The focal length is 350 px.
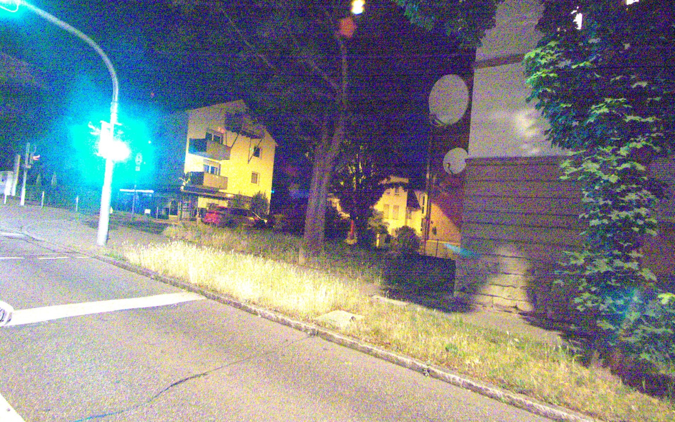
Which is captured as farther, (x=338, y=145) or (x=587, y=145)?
(x=338, y=145)

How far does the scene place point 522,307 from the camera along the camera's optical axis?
6611 mm

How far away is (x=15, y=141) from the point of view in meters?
20.2

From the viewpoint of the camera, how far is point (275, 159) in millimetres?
38588

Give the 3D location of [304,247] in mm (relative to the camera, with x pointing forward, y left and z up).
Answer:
(11806, 1167, -891)

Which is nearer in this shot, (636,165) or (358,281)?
(636,165)

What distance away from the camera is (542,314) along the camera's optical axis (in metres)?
6.48

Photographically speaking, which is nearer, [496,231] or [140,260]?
[496,231]

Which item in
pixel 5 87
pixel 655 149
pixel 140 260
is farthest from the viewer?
pixel 5 87

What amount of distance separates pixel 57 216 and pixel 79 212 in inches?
189

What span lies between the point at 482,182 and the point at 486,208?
0.52 meters

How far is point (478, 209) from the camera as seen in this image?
7.19 meters

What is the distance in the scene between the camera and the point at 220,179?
30.9 meters

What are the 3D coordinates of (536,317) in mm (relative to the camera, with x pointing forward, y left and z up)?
(6557, -3731, -1766)

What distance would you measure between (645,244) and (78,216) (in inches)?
828

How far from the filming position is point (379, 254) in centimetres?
1566

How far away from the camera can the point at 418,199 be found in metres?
44.1

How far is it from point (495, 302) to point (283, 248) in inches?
280

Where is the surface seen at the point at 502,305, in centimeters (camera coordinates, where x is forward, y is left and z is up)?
(682, -322, -162)

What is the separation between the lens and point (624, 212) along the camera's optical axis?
150 inches

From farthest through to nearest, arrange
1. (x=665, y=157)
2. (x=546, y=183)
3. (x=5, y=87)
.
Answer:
(x=5, y=87) → (x=546, y=183) → (x=665, y=157)

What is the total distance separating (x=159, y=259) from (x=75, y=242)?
12.5 ft

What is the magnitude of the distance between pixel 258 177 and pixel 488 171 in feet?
105
